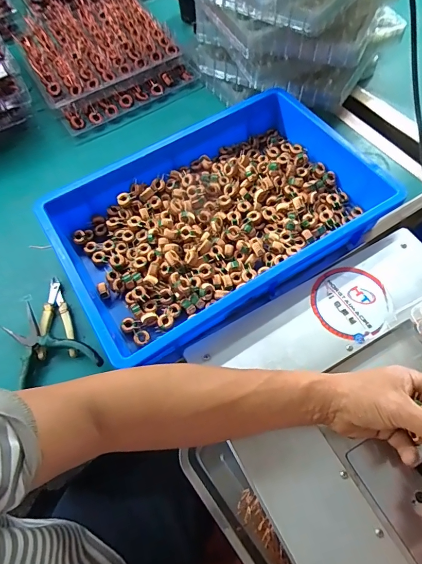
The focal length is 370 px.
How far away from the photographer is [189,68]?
2.404 feet

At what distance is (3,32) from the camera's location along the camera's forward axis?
783 mm

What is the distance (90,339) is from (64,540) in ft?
0.749

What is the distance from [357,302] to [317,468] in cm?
19.9

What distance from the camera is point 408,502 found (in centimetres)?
40.8

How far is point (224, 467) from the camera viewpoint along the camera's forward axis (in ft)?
1.743

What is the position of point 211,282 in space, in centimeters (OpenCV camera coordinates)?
(0.1, 0.1, 50.2)

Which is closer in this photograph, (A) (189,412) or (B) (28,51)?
(A) (189,412)

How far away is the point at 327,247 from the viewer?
46.2cm

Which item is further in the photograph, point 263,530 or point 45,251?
point 45,251

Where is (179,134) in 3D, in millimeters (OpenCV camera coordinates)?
(-49, -226, 561)

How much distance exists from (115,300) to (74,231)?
0.421 feet

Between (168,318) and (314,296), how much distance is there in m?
0.191

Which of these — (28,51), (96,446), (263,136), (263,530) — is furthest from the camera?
(28,51)

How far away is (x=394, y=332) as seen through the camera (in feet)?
1.467

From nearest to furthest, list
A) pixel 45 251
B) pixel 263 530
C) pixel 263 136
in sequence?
pixel 263 530, pixel 45 251, pixel 263 136

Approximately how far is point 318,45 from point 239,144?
206mm

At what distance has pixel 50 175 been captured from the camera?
2.188 feet

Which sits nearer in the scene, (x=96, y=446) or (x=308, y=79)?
(x=96, y=446)

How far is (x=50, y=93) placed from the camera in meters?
0.683

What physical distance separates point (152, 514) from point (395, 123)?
798 mm

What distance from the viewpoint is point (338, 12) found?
0.551 m

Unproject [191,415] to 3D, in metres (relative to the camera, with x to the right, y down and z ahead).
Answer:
(-0.019, 0.129, 0.355)
